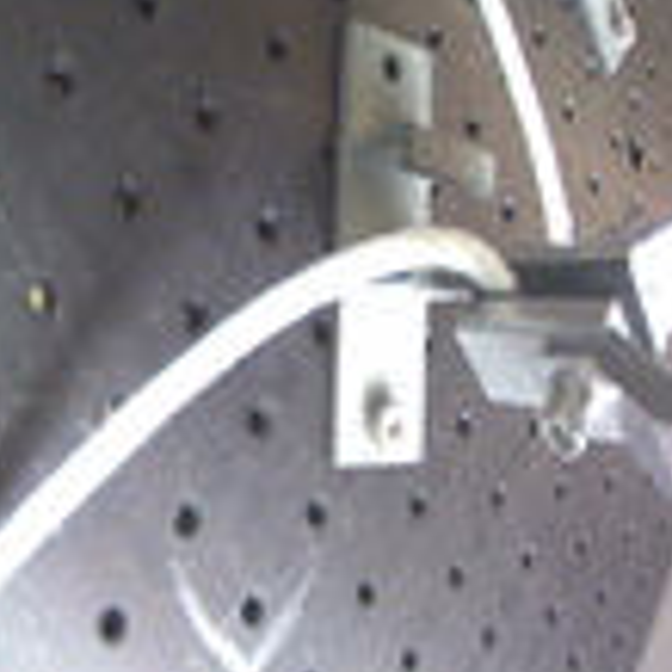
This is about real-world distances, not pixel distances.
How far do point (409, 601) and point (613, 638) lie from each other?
0.124 meters

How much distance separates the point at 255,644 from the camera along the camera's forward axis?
0.151 m

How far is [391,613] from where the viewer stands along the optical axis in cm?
17.5

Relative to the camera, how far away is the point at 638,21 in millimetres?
262

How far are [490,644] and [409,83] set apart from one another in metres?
0.136

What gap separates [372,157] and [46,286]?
0.262 ft

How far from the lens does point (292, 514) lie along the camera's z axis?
0.157 meters

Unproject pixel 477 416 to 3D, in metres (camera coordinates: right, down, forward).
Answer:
(0.043, 0.019, 0.195)

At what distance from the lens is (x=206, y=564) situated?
144 mm

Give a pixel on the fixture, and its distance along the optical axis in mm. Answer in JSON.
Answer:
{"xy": [391, 391], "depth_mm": 170}

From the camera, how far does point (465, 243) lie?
0.132 meters

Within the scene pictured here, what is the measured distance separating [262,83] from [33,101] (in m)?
0.055

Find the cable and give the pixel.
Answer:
[181, 391]

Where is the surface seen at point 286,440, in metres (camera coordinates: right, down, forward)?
(-0.012, 0.019, 0.156)

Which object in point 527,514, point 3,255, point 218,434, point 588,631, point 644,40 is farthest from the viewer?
point 644,40

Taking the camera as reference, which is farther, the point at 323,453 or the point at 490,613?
the point at 490,613

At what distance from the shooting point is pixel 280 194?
0.156 meters

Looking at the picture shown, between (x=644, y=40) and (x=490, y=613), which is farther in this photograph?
(x=644, y=40)

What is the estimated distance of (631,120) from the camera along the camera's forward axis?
25.4 cm
